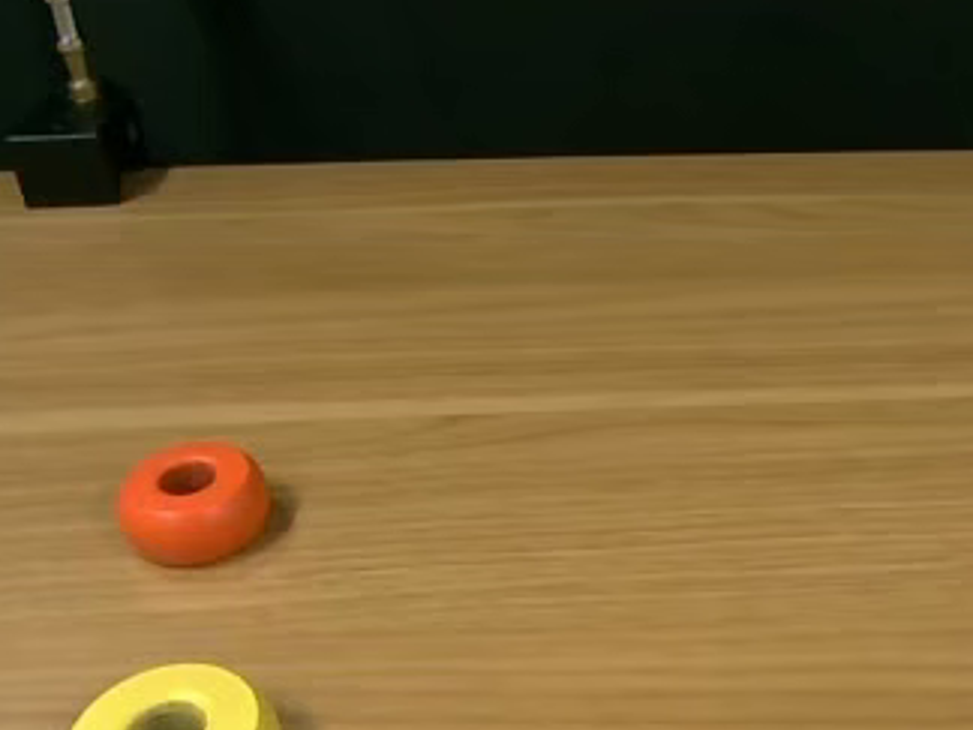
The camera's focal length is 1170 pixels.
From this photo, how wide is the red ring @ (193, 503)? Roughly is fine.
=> About 43 mm
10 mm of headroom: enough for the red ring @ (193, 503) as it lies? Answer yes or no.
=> No
